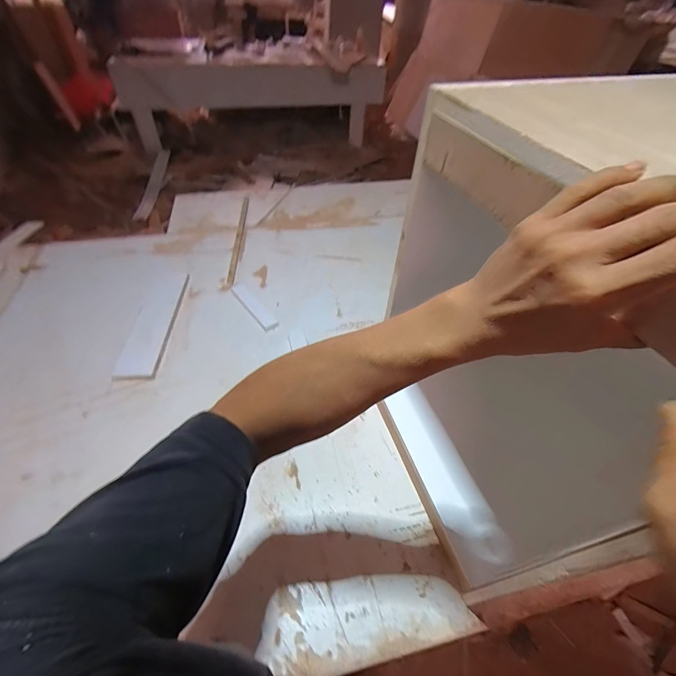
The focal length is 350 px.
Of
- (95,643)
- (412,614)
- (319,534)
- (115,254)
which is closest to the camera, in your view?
(95,643)

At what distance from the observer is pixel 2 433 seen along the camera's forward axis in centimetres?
68.7

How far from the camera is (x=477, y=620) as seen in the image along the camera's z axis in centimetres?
53.4

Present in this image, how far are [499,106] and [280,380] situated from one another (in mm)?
309

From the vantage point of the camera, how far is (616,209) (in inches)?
7.53

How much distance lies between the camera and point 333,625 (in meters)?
0.527

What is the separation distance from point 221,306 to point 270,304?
0.135 meters

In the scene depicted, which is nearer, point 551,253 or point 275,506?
point 551,253

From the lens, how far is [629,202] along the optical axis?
0.191 meters

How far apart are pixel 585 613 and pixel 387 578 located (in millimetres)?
1006

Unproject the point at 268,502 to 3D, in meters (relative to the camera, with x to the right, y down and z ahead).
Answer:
(-0.129, 0.304, 0.639)

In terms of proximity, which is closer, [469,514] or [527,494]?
[469,514]

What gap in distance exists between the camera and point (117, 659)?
19.0cm

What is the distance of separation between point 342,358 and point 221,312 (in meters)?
0.758

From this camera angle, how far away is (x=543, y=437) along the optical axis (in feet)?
2.632

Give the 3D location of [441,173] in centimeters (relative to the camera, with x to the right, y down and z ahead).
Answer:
(11.2, -17.8, 37.3)

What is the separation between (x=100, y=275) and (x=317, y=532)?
1.059m

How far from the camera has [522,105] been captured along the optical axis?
1.046 feet

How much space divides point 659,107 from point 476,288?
0.303 meters

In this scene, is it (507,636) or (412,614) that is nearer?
(412,614)

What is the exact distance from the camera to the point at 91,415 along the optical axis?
2.417 ft

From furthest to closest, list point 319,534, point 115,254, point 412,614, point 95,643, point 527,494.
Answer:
point 115,254 → point 527,494 → point 319,534 → point 412,614 → point 95,643

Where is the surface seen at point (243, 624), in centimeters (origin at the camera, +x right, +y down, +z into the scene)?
(-14.4, 43.7, 52.7)
